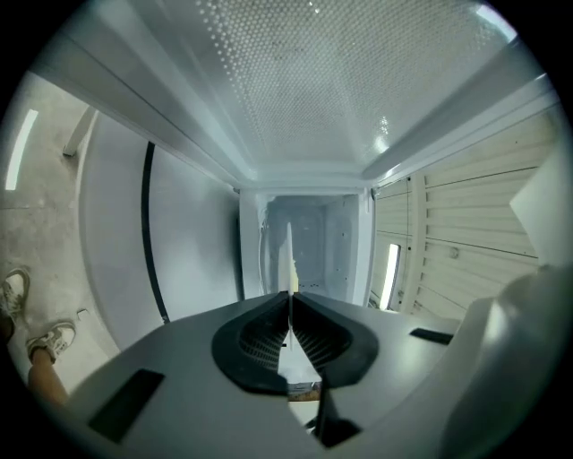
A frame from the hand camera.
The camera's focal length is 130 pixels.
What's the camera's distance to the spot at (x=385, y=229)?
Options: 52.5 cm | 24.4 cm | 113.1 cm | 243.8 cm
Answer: 243.8 cm
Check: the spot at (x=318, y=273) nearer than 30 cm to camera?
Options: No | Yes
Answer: No
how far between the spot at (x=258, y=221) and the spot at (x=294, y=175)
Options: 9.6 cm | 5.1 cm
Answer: 9.6 cm
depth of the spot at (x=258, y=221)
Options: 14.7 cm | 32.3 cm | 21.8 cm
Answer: 21.8 cm
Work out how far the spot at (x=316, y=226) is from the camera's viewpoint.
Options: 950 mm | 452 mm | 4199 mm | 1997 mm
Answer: 452 mm
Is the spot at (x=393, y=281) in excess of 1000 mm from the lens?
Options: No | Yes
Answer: Yes
